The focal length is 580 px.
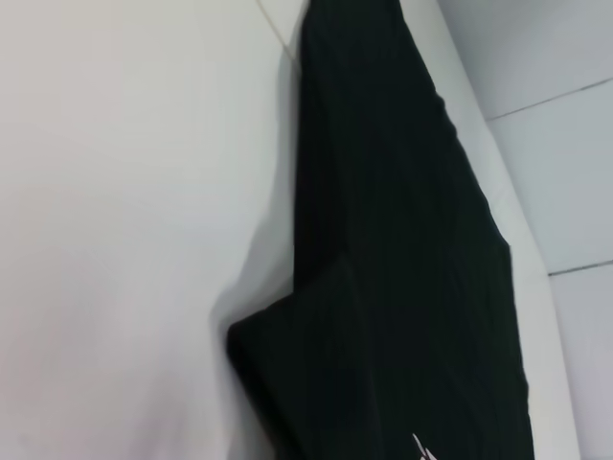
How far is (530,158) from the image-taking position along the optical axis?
3.489 feet

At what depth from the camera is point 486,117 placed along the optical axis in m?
1.037

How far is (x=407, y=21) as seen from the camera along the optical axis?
65.1 centimetres

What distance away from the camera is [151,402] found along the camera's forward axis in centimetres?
17.8

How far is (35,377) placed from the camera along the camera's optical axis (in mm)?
147

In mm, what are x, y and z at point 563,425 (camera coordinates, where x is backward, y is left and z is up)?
(-885, -396, -288)

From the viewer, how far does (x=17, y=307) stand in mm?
148

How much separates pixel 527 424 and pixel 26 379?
0.598 metres

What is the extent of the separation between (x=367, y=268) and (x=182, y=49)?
17.4 centimetres

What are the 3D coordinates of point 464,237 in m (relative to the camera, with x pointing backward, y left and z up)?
(-0.610, -0.171, -0.004)

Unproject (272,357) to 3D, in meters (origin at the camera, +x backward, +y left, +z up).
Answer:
(-0.229, 0.011, -0.049)

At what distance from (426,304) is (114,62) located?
1.009 ft

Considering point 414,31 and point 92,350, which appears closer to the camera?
point 92,350

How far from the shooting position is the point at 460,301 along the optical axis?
52.9cm

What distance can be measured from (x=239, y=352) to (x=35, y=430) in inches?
3.39

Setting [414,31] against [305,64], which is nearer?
[305,64]

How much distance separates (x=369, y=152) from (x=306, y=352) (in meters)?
0.199

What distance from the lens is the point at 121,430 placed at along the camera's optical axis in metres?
0.166

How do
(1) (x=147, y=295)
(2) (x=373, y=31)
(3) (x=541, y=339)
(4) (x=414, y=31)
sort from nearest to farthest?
(1) (x=147, y=295) < (2) (x=373, y=31) < (4) (x=414, y=31) < (3) (x=541, y=339)

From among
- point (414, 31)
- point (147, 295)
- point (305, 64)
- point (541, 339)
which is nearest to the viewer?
point (147, 295)

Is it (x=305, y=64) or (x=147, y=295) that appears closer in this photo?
(x=147, y=295)

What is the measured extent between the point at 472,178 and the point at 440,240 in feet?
0.764

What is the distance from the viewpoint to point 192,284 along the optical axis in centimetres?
21.0
